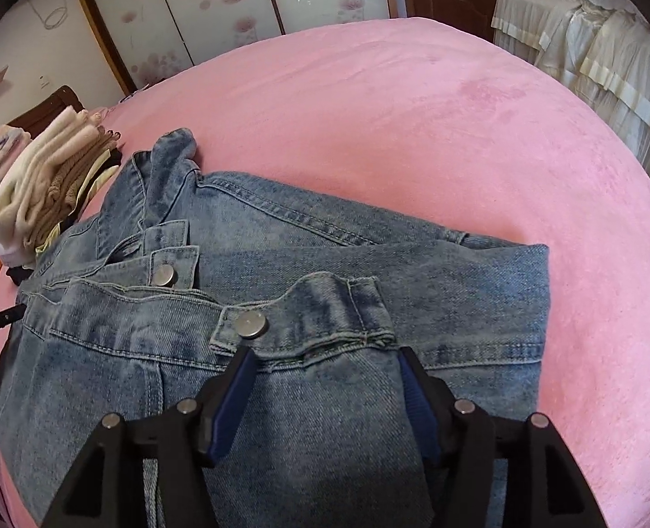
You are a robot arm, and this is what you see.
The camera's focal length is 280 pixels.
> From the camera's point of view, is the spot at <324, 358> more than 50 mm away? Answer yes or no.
Yes
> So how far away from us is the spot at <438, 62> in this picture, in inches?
Around 13.0 in
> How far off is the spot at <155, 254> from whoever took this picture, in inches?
Around 7.0 in
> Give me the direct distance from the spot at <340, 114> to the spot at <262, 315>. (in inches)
Around 9.1 in
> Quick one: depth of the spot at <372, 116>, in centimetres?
Around 24.1 cm
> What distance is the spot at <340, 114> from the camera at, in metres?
Around 0.258 m
